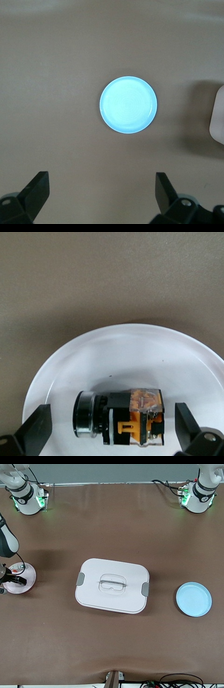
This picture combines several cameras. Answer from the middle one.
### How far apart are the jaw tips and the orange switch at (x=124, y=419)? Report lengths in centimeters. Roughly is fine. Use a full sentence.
The orange switch at (x=124, y=419) lies roughly 2 cm from the fingertips.

